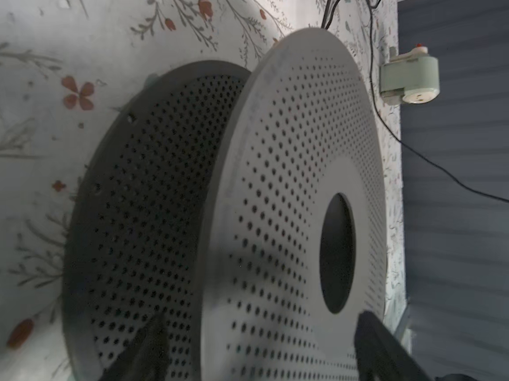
### Lining up with the dark grey perforated spool @ <144, 187> — what's the left/right and up/down move for the gripper?
Left by 4.8 cm, then up by 2.1 cm.

### What is the depth value of the dark grey perforated spool @ <144, 187>?
Around 12.6 cm.

